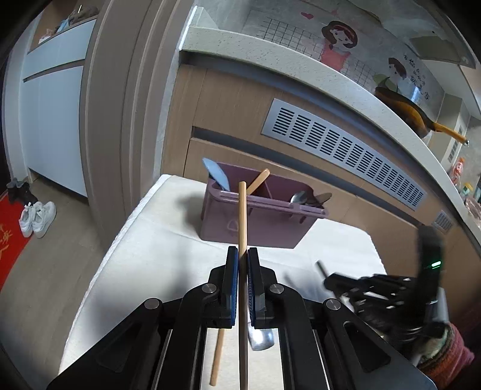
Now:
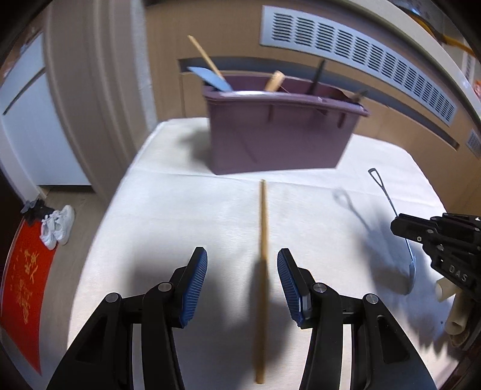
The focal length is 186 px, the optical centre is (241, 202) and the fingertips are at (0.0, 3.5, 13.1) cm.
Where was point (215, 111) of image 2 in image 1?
[213, 202]
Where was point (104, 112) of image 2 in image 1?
[124, 157]
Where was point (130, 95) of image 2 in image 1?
[147, 150]
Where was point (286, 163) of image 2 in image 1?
[255, 242]
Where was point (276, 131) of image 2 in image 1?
[253, 221]
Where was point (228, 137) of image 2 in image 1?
[216, 219]
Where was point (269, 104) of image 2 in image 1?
[250, 206]
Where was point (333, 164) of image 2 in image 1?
[291, 246]
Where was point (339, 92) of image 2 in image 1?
[310, 190]
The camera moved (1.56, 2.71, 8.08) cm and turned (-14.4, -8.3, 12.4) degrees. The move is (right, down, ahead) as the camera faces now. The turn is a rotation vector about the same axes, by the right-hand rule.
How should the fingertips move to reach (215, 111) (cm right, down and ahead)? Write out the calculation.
Match in image 1: (213, 202)
Lens distortion: too large to triangulate
Depth ≈ 15.2 cm
Right of the camera ≈ -2.3 cm
Down from the camera ≈ -8.3 cm
From the fingertips = (right, down, depth) − fingertips = (-2.3, -8.3, 15.2) − (0.0, 3.5, 13.1) = (-2.3, -11.8, 2.1) cm
If I closed now, would that point be between the fingertips? no
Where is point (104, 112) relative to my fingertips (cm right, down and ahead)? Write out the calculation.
Match in image 1: (124, 157)
Lens distortion: too large to triangulate
Depth ≈ 19.0 cm
Right of the camera ≈ -19.9 cm
Down from the camera ≈ -13.1 cm
From the fingertips = (right, down, depth) − fingertips = (-19.9, -13.1, 19.0) − (0.0, 3.5, 13.1) = (-19.9, -16.6, 5.9) cm
If I closed now, would that point be between the fingertips? no
